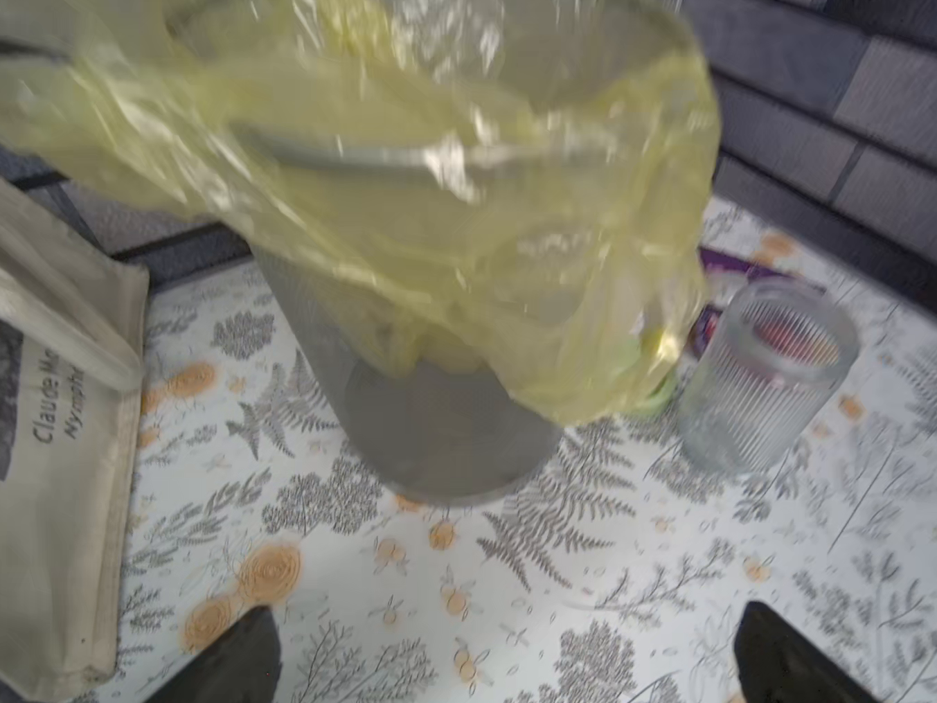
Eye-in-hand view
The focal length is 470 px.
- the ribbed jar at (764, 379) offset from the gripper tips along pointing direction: 18.9 centimetres
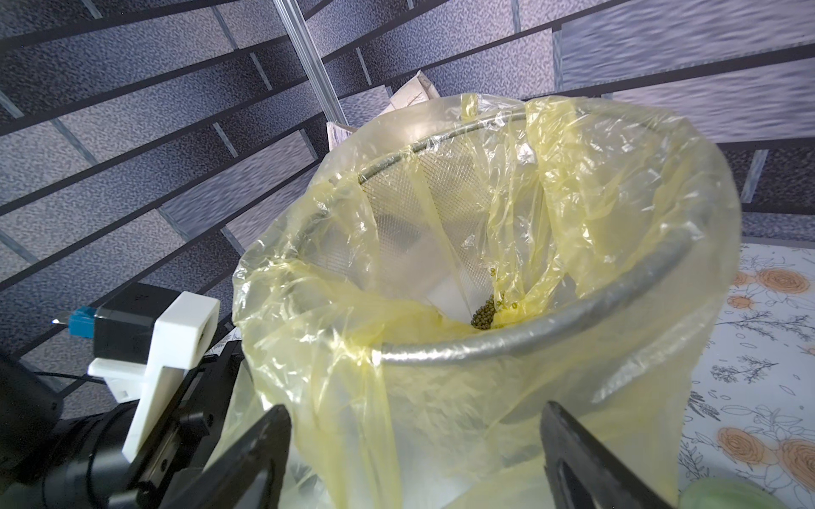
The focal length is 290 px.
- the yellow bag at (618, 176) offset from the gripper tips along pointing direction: 12.1 centimetres
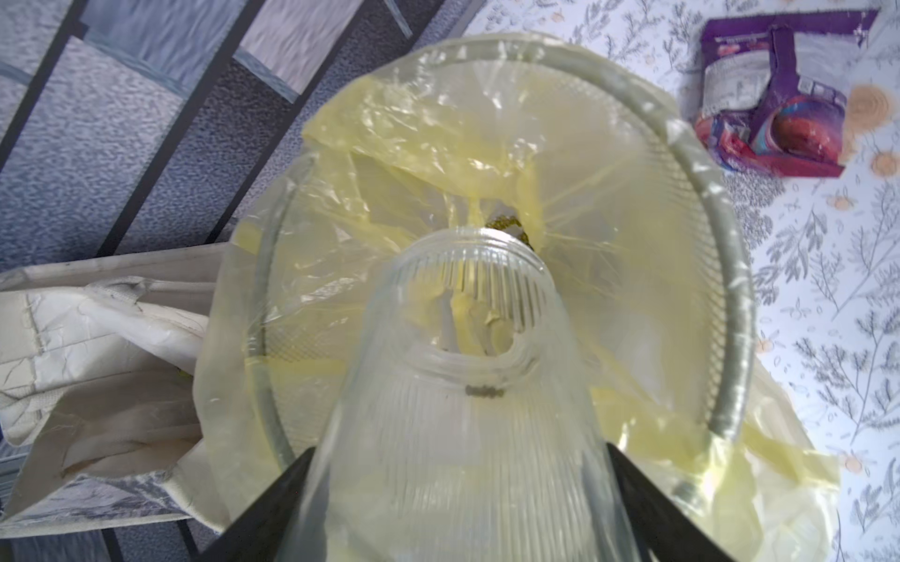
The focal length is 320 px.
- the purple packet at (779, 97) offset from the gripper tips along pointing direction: 26.7 centimetres
